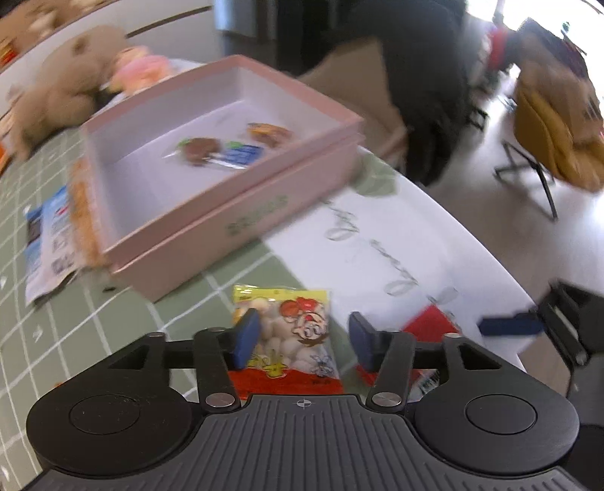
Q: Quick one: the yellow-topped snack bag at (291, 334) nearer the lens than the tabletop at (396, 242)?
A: Yes
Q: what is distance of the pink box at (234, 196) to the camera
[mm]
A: Somewhere near 171mm.
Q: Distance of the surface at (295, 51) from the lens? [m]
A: Roughly 1.782m from the viewpoint.
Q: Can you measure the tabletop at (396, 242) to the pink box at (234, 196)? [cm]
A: roughly 13.1cm
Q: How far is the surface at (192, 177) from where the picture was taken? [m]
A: The camera is 0.254m from the surface at (192, 177).
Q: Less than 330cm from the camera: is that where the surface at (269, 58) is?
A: Yes
